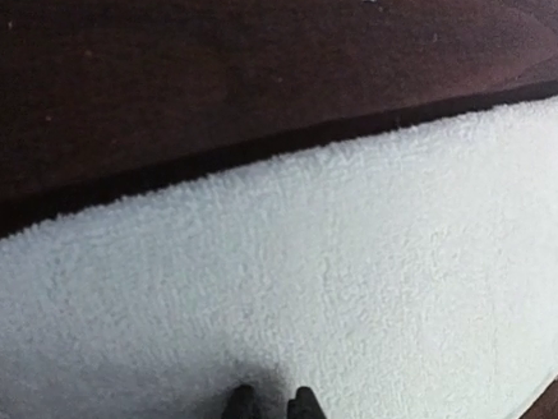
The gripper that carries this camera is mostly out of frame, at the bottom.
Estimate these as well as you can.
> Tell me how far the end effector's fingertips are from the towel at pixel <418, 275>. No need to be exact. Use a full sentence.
Distance from the claw tips to the towel at pixel <418, 275> is estimated at 5 cm.
